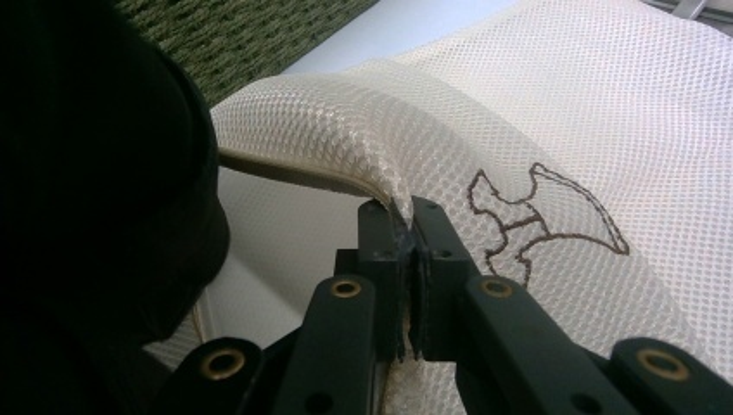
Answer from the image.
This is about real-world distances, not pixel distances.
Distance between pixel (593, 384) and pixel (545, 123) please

26 cm

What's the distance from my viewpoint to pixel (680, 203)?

23 cm

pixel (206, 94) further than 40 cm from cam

nope

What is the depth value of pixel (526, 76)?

29 cm

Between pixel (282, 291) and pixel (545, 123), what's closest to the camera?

pixel (282, 291)

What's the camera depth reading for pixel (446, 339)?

8 cm

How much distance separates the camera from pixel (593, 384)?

5 cm

